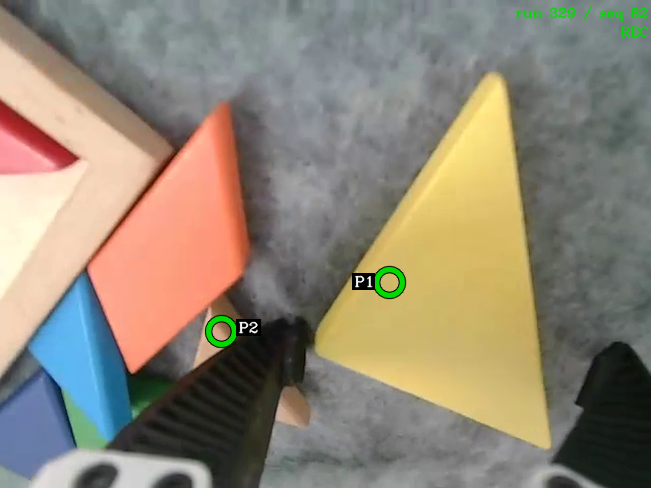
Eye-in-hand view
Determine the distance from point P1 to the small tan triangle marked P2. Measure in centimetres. 4.3 cm.
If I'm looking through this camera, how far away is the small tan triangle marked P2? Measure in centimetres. 11.0 cm.
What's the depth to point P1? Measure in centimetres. 9.6 cm.
